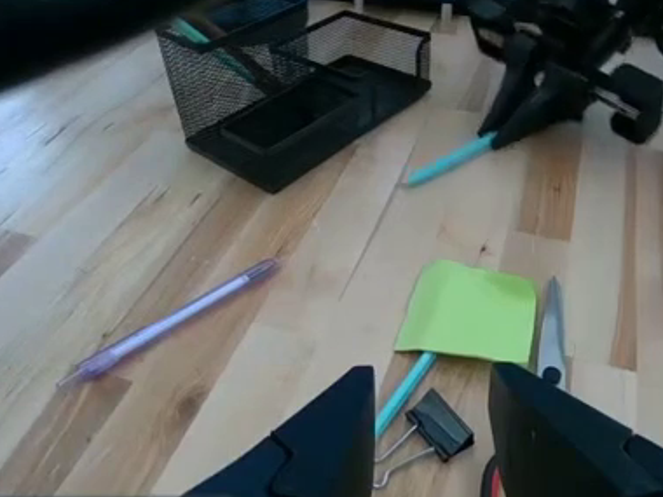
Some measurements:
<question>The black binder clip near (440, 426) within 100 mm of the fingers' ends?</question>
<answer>no</answer>
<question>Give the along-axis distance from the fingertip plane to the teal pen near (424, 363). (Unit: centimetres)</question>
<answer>18.7 cm</answer>
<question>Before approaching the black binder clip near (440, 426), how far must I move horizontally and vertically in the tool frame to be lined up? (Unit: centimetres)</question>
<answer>1.7 cm right / 10.4 cm down</answer>
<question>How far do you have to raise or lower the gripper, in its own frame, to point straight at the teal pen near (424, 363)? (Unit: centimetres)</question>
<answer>8.9 cm down</answer>
